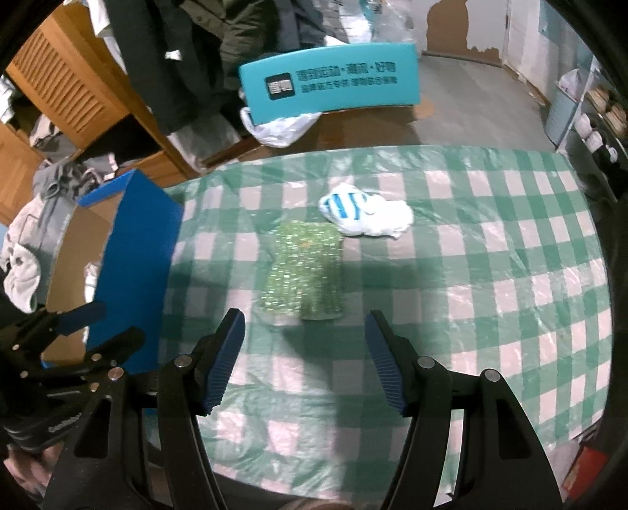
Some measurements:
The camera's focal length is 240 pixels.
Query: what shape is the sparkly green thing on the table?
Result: it's roughly rectangular.
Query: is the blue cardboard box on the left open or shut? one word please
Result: open
Query: For the green sparkly cloth at pixel (304, 270), is its width over 3.9 centimetres? (Y/N)
Result: Y
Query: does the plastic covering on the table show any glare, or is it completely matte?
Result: some shiny glare
Query: The green sparkly cloth at pixel (304, 270), length end to end in centimeters? No need to be exact. Say it as you would aloud.
Result: eleven centimetres
Query: how far apart the worktop at pixel (491, 274) and the green sparkly cloth at pixel (304, 270)
(in centimeters) No need to be exact. Say it as you would aloud.
Result: twenty-one centimetres
